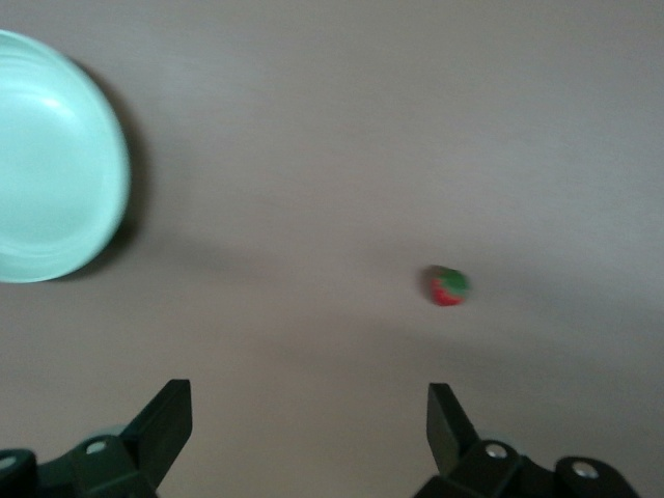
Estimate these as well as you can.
Based on the wrist camera, what up or down move of the end effector aligns it with the mint-green plate at x=63, y=149, in inches?
Answer:
5.3 in up
side-to-side offset of the mint-green plate at x=63, y=149 from fingertips
Answer in inches.
Answer:
8.7 in left
